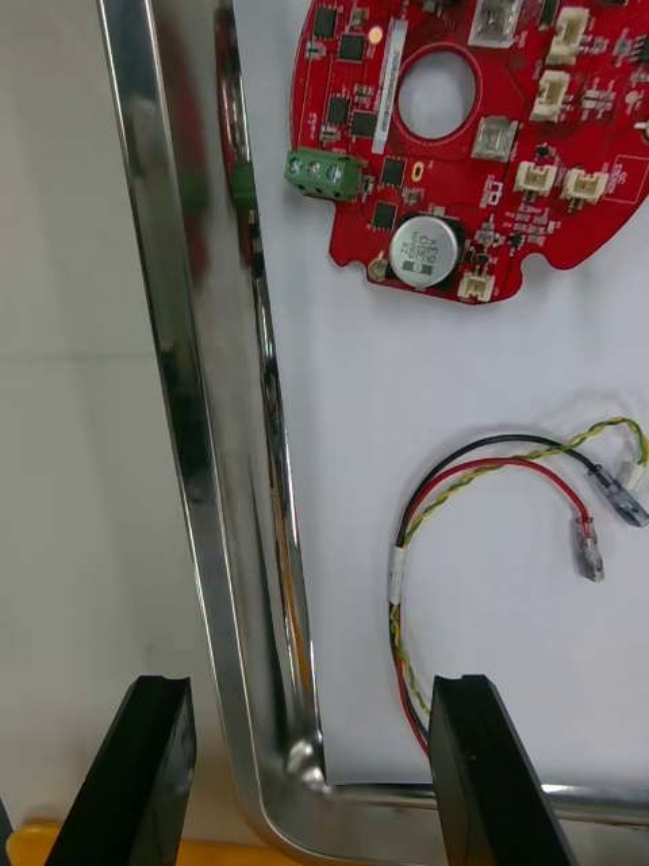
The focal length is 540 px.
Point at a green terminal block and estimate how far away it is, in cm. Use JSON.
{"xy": [311, 172], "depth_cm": 12.9}
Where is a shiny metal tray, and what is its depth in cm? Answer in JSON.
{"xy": [179, 91], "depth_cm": 11.9}
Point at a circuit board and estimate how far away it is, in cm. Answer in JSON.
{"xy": [555, 137], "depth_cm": 12.0}
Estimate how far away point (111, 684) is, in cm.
22.9
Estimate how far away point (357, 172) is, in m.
0.132
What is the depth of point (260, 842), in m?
0.256
